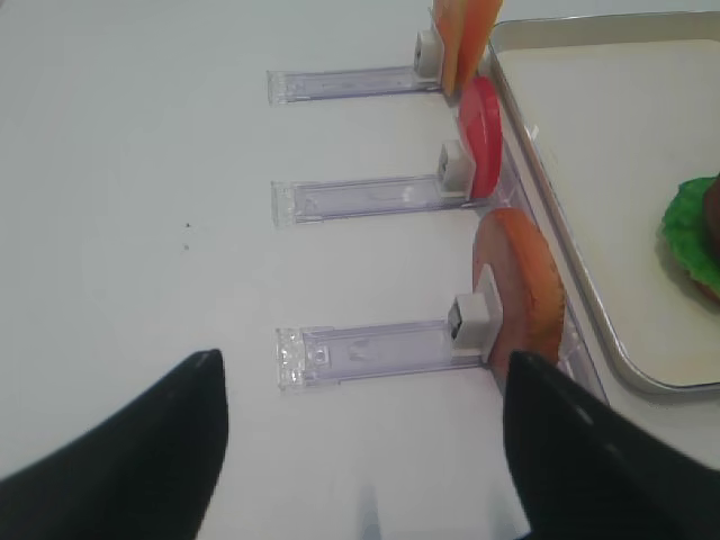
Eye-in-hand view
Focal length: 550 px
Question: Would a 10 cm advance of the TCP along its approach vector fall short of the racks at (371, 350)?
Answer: yes

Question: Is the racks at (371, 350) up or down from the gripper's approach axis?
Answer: down

